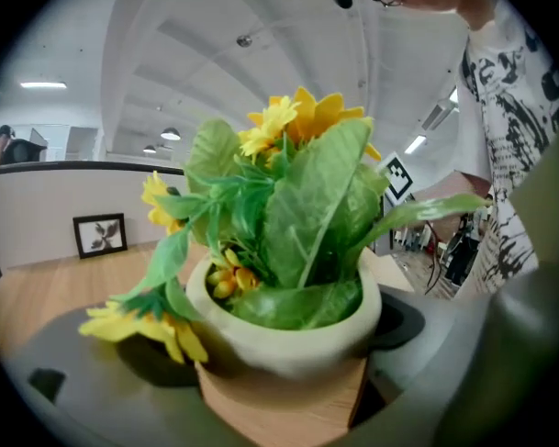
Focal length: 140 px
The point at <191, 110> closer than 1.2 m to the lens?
nope
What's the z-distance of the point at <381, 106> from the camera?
~2.19 m
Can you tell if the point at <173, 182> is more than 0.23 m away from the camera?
yep
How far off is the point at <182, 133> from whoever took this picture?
~4.04 m
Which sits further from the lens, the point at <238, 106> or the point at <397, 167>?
the point at <238, 106>
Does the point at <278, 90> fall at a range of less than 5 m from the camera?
yep
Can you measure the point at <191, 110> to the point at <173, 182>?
~4.78 m
